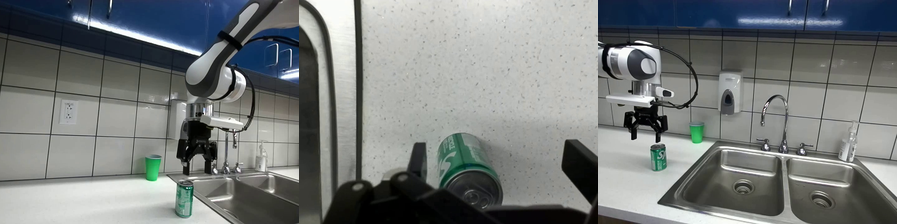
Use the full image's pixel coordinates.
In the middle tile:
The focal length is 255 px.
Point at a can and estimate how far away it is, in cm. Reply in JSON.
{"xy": [462, 153], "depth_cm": 23.9}
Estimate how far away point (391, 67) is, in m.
0.29
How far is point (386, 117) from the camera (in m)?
0.30
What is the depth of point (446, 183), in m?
0.21
